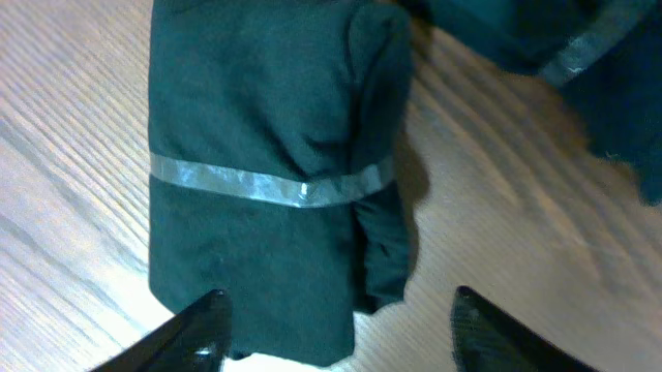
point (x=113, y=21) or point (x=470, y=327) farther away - Point (x=113, y=21)
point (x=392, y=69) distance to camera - 14.2 cm
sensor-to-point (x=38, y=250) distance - 23.9 cm
